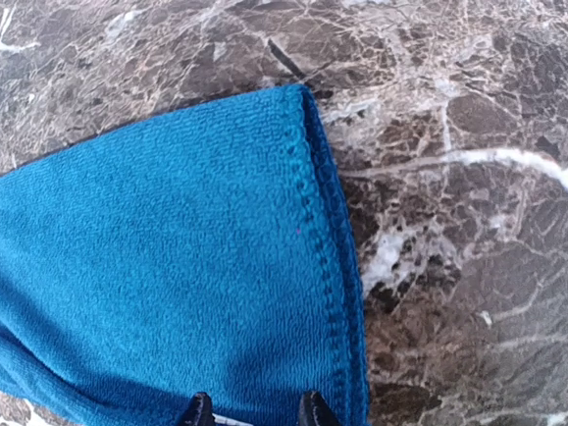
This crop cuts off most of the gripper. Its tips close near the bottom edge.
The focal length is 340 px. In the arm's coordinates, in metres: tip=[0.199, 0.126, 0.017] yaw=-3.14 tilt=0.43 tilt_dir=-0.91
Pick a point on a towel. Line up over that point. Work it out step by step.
Towel: pixel (164, 260)
Going straight down, the gripper lands at: (261, 396)
Gap right in the picture ~ -0.032 m
Gap up in the picture ~ 0.043 m
Picture right, in the arm's axes = (cos(yaw), sin(yaw)) = (cos(-3.14), sin(-3.14)) = (-1.000, -0.002)
Picture up, in the arm's axes = (-sin(yaw), cos(yaw)) = (0.002, -1.000)
Move = gap right * picture right + gap up * picture up = -0.032 * (-1.000, -0.002) + 0.043 * (0.002, -1.000) = (0.032, -0.043) m
Goal = tip + move = (0.199, 0.126) + (0.032, -0.043) = (0.231, 0.083) m
Distance to move = sqrt(0.032**2 + (-0.043)**2) = 0.054 m
Lined up to begin with (within 0.02 m)? 0.054 >= 0.02, so no
